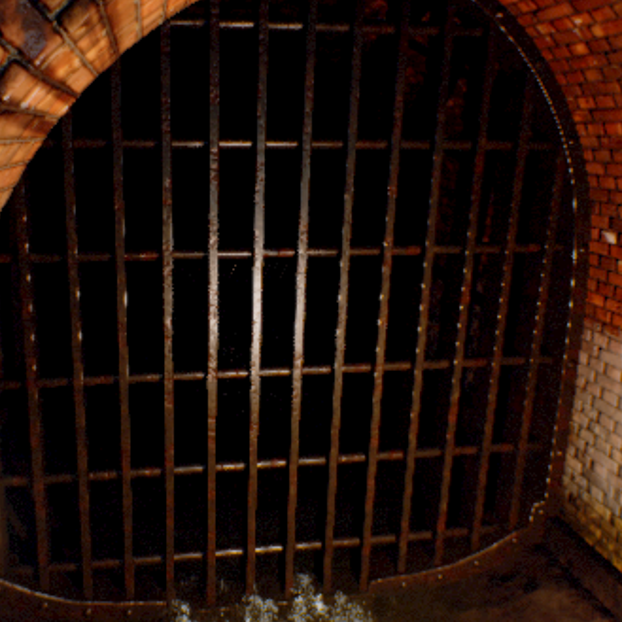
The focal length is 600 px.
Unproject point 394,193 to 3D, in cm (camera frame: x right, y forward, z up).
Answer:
(52, 414, 80)

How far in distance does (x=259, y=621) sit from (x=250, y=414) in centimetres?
169

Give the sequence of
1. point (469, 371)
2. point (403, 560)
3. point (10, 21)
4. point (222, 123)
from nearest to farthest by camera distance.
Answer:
point (10, 21) < point (403, 560) < point (469, 371) < point (222, 123)

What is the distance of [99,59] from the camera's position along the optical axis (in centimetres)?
143

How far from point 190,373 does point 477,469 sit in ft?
7.84

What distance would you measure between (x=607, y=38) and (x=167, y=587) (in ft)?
15.0

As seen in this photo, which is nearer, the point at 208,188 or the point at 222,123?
the point at 208,188

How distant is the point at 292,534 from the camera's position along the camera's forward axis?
4.68 metres

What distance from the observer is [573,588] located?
15.8 feet

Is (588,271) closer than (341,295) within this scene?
No

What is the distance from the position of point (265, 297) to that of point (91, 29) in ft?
39.0

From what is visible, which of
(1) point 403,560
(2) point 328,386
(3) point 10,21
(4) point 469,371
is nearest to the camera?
(3) point 10,21

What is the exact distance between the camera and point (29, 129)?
1.35 m

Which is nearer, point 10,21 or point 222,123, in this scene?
point 10,21

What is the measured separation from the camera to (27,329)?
3658mm

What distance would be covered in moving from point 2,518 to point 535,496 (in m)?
4.08

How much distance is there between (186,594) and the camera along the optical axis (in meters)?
4.71

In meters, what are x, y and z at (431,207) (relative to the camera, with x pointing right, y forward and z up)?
(0.78, 4.25, 0.72)

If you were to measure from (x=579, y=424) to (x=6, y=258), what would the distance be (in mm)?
4268

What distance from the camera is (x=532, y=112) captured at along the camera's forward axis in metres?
4.44

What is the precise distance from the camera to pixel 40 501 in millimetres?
4016

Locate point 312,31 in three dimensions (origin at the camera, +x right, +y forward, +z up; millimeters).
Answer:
(-12, 3676, 1733)

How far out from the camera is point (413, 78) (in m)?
5.76
